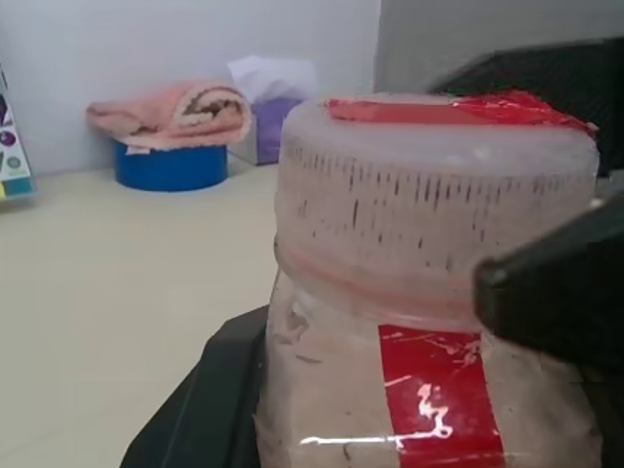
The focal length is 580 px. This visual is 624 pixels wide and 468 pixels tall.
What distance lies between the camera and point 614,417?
0.197 feet

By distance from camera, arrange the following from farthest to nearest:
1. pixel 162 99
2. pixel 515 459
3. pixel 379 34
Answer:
pixel 379 34 > pixel 162 99 > pixel 515 459

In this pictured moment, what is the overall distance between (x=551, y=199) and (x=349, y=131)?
0.02m

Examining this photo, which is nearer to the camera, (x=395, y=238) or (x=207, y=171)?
(x=395, y=238)

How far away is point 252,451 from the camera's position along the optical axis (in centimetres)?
6.2

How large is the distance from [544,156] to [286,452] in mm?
41

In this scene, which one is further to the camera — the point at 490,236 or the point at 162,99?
the point at 162,99

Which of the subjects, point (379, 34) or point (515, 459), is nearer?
point (515, 459)

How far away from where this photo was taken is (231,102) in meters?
0.64

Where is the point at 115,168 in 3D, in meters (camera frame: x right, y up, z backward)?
(-0.209, 0.070, -0.640)

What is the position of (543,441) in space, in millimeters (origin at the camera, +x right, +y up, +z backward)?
(25, -22, -58)

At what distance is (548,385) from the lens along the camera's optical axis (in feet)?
0.21

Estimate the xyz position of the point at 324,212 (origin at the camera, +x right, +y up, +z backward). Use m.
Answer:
(0.001, 0.002, -0.063)

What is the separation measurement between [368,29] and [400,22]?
0.05 m

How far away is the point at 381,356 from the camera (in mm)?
64

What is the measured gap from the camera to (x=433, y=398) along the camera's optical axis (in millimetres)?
60

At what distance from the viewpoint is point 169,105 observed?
0.60 meters

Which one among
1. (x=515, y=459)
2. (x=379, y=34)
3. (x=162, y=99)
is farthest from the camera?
(x=379, y=34)

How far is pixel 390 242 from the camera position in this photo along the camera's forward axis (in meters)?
0.06

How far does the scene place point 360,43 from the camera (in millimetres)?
894

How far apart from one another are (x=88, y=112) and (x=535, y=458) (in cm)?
66.7
